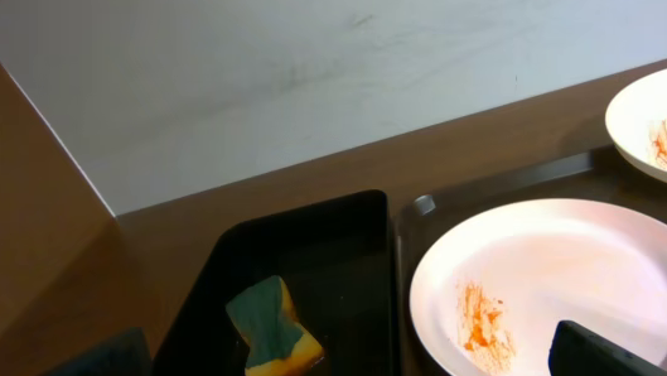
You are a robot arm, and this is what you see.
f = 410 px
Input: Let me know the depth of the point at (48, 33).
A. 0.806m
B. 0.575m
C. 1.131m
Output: B. 0.575m
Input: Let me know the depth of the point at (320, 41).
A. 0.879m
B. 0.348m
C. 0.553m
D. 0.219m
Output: C. 0.553m
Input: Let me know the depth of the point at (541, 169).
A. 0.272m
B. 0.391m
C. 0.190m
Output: B. 0.391m
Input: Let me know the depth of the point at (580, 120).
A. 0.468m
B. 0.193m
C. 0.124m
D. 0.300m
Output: A. 0.468m
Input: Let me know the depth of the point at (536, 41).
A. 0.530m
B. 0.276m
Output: A. 0.530m
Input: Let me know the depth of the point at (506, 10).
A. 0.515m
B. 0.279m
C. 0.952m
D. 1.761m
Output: A. 0.515m
